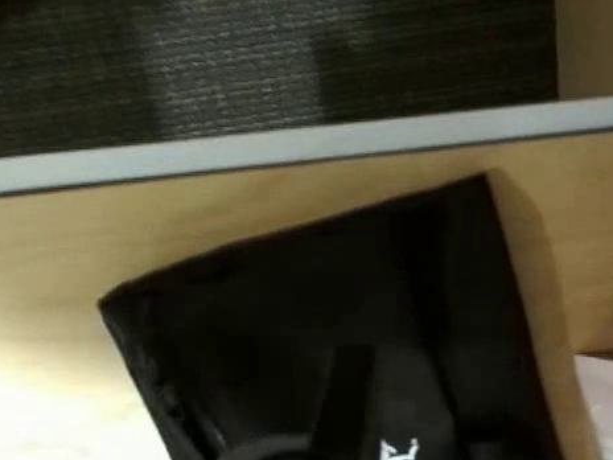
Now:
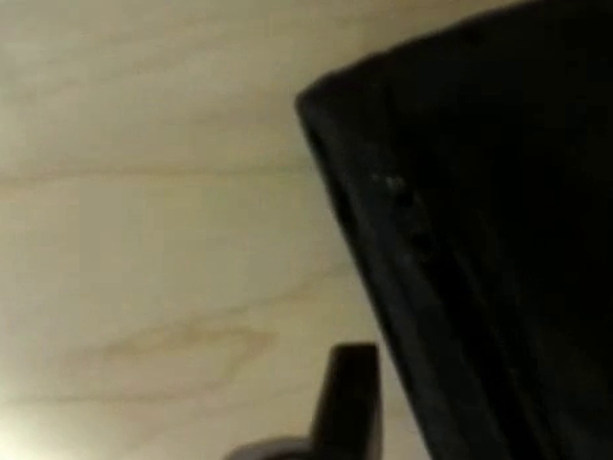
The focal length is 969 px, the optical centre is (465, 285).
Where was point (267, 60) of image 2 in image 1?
[84, 266]
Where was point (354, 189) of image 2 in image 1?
[131, 370]
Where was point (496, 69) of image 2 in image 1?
[231, 293]
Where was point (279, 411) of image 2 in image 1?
out of view
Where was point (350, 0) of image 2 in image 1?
[143, 229]
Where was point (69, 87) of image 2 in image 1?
out of view
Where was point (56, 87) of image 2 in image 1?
out of view
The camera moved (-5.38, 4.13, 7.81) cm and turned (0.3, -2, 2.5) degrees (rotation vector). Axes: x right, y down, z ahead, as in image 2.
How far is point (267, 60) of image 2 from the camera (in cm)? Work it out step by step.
Same point in image 1: (84, 266)
Lens distortion: small
Without the rotation = (84, 266) rotated by (-0.3, 2, -2.5) degrees = (122, 287)
Parallax in y = 287 − 60 = 227 px
Pixels from centre = 287 − 285 = 2 px
Depth = (focal length × move down − pixels from centre × move ahead) ÷ parallax = (969 × 4.13 − 2 × 7.81) ÷ 227 = (4001.97 − 15.62) ÷ 227 = 3986.35 ÷ 227 = 17.6 cm
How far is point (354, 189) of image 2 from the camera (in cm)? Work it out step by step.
Same point in image 1: (131, 370)
Lens distortion: small
Without the rotation = (131, 370) rotated by (-0.3, 2, -2.5) degrees = (172, 388)
Parallax in y = 388 − 189 = 199 px
Pixels from centre = 388 − 285 = 103 px
Depth = (focal length × move down − pixels from centre × move ahead) ÷ parallax = (969 × 4.13 − 103 × 7.81) ÷ 199 = (4001.97 − 804.43) ÷ 199 = 3197.54 ÷ 199 = 16.1 cm
